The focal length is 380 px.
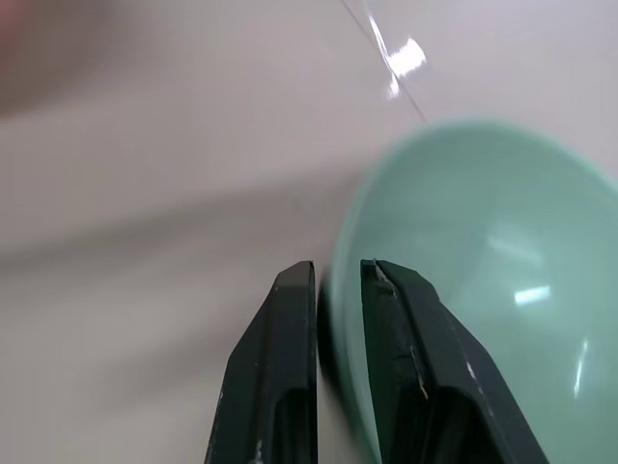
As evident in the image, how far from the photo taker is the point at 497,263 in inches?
5.70

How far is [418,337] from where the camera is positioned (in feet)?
0.214

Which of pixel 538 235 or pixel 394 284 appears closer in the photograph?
pixel 394 284

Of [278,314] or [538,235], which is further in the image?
[538,235]

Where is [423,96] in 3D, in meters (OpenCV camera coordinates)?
(0.068, -0.078, 0.218)

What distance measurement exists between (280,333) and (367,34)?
211mm

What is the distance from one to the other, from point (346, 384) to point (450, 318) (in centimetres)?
2.7

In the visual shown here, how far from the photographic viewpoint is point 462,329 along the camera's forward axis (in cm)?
6.8

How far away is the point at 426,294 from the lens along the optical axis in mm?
75

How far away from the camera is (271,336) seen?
6.6cm

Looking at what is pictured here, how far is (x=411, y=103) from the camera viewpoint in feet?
0.700

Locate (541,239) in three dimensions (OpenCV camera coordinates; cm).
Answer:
(9.0, 0.3, 14.4)

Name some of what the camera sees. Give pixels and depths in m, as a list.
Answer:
- green bowl (483, 280): 0.144 m

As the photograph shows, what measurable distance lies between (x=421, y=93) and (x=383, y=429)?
0.194 m

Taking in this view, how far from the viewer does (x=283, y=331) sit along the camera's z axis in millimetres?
67

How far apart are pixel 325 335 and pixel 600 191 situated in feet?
0.401

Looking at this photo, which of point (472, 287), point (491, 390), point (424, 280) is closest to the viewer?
point (491, 390)

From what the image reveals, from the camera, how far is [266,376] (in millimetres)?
61
